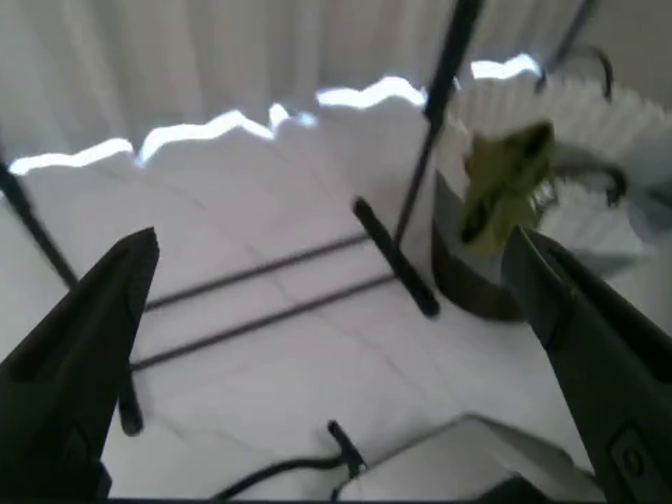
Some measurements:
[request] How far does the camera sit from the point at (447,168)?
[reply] It's about 93.4 centimetres away.
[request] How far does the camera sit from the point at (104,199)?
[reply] It's about 121.7 centimetres away.
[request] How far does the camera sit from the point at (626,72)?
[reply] It's about 146.2 centimetres away.
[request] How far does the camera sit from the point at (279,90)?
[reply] It's about 142.6 centimetres away.
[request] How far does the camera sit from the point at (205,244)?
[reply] It's about 117.2 centimetres away.
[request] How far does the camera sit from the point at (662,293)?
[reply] It's about 124.6 centimetres away.
